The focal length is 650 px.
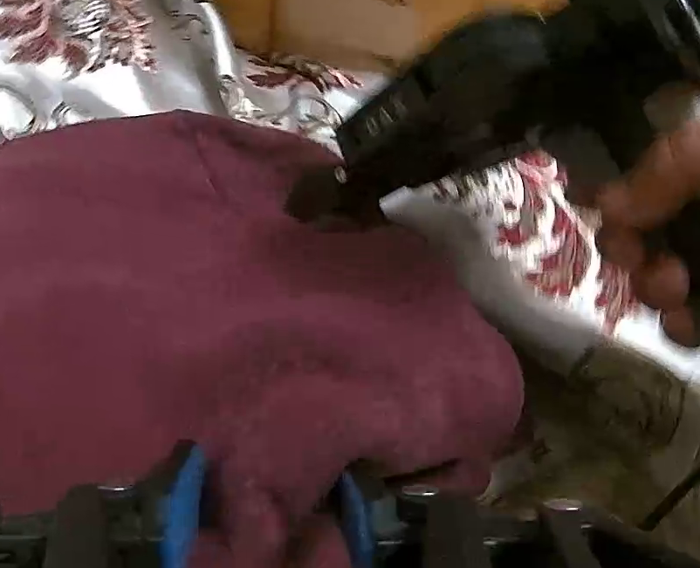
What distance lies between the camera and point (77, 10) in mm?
440

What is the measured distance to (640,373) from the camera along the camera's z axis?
249 mm

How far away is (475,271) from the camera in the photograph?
288 millimetres

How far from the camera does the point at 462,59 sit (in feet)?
0.56

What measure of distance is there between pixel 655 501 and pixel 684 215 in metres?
0.11

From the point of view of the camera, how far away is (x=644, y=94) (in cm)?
18.1

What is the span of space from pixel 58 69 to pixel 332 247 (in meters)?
0.29

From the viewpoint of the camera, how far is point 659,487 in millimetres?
228

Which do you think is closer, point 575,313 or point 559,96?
point 559,96

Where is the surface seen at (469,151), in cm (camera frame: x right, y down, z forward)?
(4.3, -4.7, 22.5)

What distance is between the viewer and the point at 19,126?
360 mm

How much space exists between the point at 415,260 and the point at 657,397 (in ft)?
0.38

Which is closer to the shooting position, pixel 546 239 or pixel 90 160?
pixel 90 160

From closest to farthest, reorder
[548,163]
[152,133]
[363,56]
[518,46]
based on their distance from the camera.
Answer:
[518,46], [152,133], [548,163], [363,56]

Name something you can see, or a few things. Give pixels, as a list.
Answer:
- maroon cloth [121, 298]

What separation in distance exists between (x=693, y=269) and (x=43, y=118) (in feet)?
1.20

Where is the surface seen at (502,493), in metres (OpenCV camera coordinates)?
(0.058, 0.077, 0.231)

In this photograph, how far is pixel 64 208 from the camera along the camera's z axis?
0.23m
